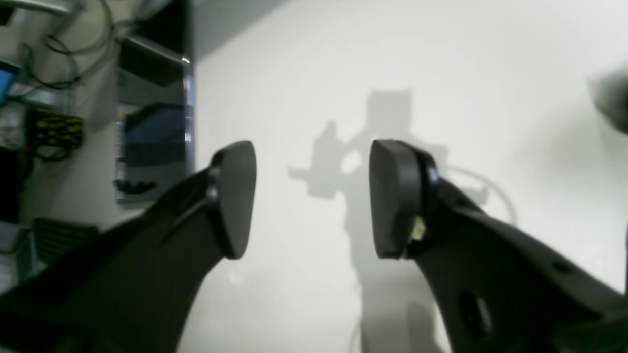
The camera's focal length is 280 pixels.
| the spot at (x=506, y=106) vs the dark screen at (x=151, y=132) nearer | the spot at (x=506, y=106) |
